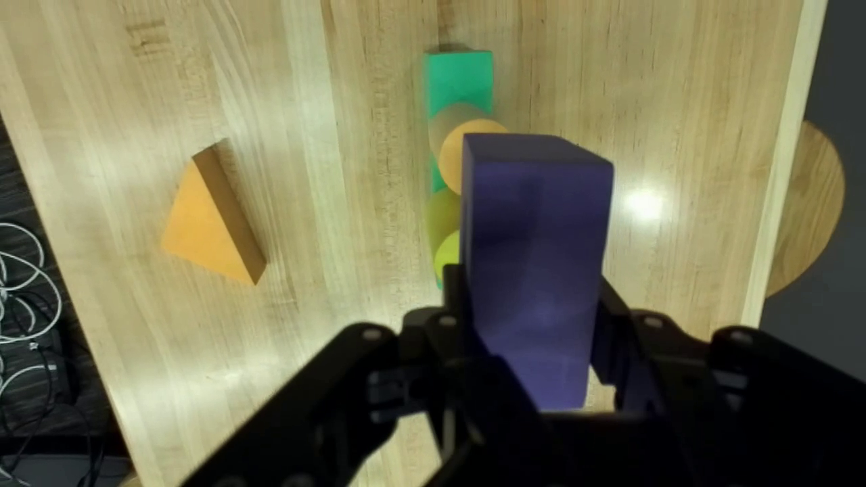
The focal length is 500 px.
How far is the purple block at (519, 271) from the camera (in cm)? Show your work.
Real span ≈ 3.9 cm
Opposite edges: (466, 270), (601, 275)
Span in the image = √((601 - 466)² + (275 - 270)²) = 135 px
Distance = focal length · real span / span in the image = 500 · 3.9 / 135 = 14.4 cm
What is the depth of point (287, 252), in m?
0.407
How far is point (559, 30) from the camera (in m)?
0.359
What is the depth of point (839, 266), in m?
1.005
